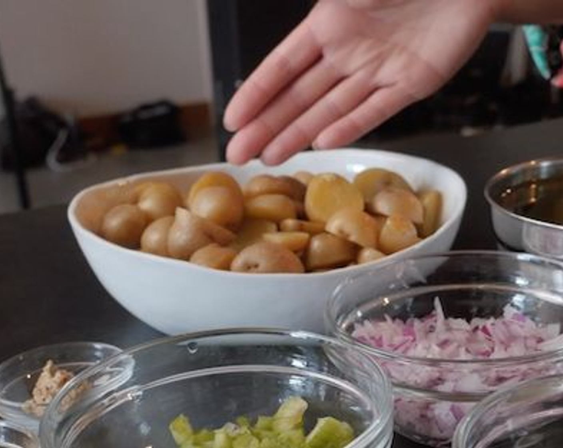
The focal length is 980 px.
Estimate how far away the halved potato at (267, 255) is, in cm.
60.2
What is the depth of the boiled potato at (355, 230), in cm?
64.2
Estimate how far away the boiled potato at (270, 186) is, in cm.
71.8
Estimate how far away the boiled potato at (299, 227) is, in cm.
66.8
